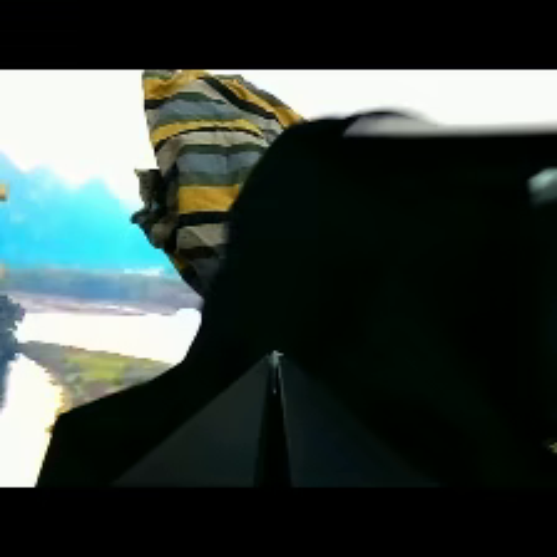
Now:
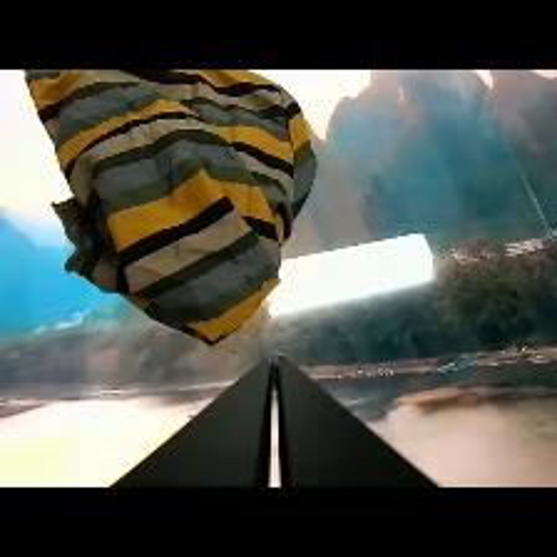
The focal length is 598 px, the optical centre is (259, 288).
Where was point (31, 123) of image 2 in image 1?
[132, 108]
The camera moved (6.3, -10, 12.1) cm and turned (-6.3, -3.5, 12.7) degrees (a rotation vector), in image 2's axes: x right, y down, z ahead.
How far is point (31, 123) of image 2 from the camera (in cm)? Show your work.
Match in image 1: (132, 108)
Lens distortion: small
With the camera's turn undone = (132, 108) rotated by (6.3, 3.5, -12.7) degrees = (121, 67)
Parallax in x = 121 - 31 = 90 px
Pixels from centre = 121 - 259 = -138 px
Depth = (focal length · move right - pixels from centre · move ahead) / parallax = (598 · 6.3 - (-138) · 12.1) / 90 = (3767.4 - (-1669.8)) / 90 = 5437.2 / 90 = 60.4 cm
